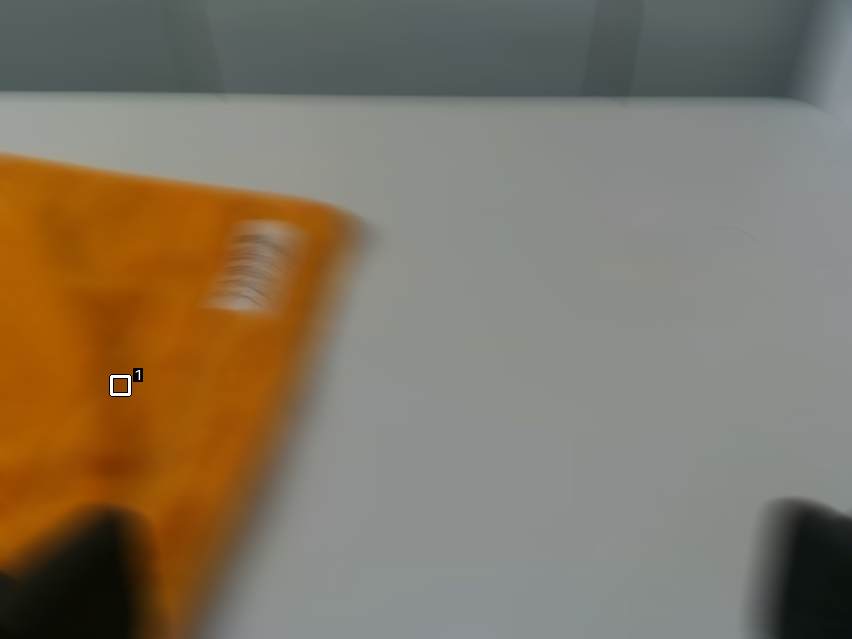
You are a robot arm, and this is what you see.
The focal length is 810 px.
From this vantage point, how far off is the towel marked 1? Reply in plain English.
Around 44.0 centimetres.

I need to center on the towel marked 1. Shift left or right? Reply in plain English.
Left!

